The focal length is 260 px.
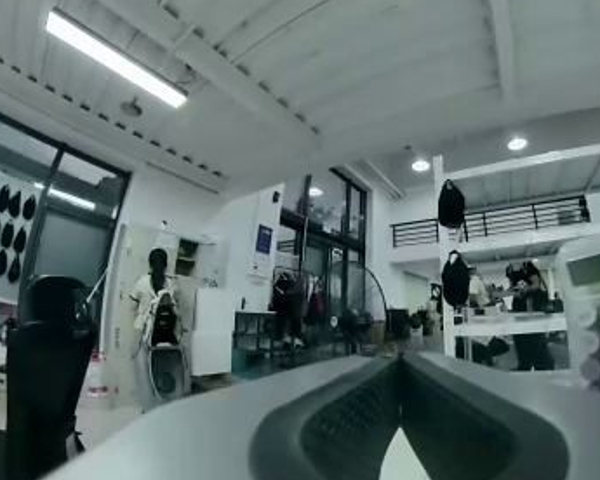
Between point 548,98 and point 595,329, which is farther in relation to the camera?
point 548,98

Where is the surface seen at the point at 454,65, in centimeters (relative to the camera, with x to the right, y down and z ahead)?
(105.9, -134.8, 149.6)

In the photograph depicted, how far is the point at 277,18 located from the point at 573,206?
800.4 cm

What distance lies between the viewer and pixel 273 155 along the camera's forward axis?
3.19 meters

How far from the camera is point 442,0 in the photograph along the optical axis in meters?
1.08

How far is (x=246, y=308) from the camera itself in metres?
4.03

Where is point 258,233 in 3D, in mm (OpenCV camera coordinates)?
(-674, -97, 4444)

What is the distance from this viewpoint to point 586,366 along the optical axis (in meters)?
0.10

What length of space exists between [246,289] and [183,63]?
300.5 centimetres

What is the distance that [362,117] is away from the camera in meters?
2.32

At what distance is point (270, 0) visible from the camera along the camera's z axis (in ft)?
4.52

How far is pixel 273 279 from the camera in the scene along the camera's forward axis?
15.190 feet

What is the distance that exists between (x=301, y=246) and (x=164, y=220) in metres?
2.81

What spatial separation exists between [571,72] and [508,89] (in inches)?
25.27

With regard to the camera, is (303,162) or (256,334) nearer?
(303,162)

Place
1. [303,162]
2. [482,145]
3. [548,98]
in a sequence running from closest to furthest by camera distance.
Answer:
[548,98], [303,162], [482,145]

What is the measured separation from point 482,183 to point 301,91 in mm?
1685

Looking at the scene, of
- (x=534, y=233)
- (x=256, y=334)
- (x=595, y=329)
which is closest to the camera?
(x=595, y=329)

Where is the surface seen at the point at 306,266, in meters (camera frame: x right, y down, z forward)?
(0.130, 0.543, 5.434)

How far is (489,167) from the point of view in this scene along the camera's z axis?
109.5cm

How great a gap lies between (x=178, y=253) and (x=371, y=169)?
541.2 centimetres

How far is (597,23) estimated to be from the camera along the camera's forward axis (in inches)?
25.73

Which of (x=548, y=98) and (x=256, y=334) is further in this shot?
(x=256, y=334)
